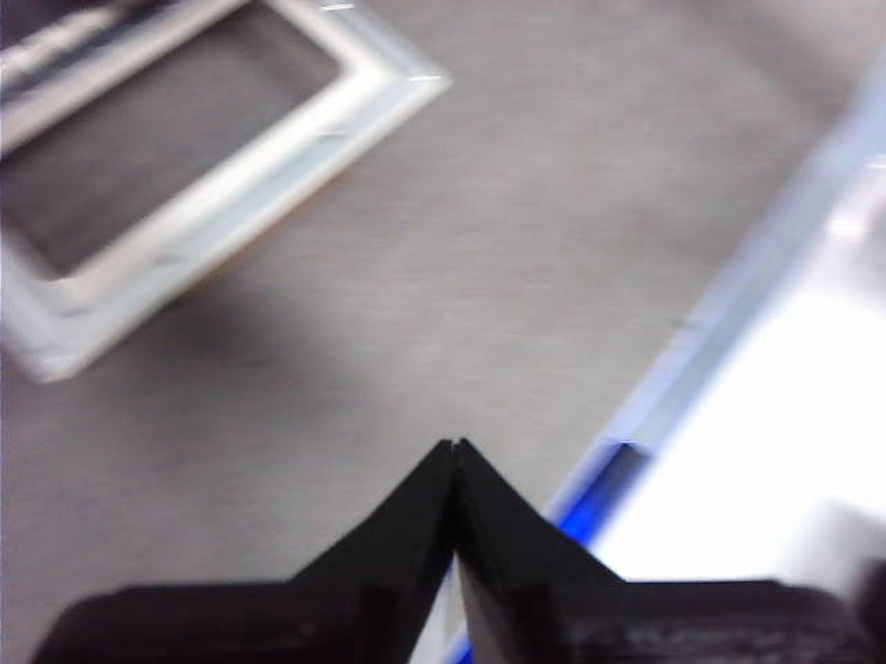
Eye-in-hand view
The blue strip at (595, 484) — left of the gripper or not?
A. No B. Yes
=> A. No
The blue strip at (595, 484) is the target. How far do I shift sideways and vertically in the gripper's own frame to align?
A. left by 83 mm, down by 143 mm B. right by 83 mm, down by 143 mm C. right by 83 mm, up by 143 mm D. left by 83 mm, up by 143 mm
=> B. right by 83 mm, down by 143 mm
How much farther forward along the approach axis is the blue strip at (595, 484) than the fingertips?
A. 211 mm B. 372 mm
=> A. 211 mm
